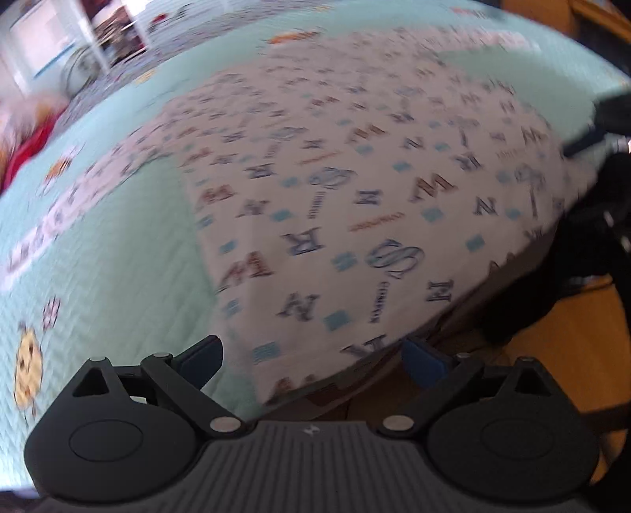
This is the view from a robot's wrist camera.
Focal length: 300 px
i need the depth for the point at [421, 59]
31.4 cm

i need the depth for the point at [480, 150]
19.9 cm

i need the depth for the point at [257, 367]
14.4 cm

i need the depth for the point at [273, 408]
13.3 cm

i need the depth for the point at [495, 62]
30.1 cm

i need the depth for the point at [140, 376]
8.2 cm

